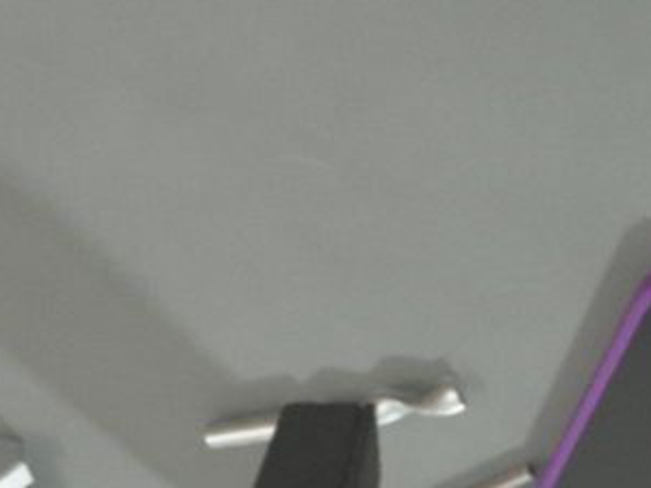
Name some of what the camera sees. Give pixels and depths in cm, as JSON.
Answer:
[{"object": "bolt", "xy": [9, 482], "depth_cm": 33.0}]

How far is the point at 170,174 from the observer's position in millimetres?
245

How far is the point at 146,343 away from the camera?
0.948ft

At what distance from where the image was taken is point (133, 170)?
0.812 ft

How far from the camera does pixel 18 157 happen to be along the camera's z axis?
0.836 feet

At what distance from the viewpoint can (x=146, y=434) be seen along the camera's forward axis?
31.8 cm
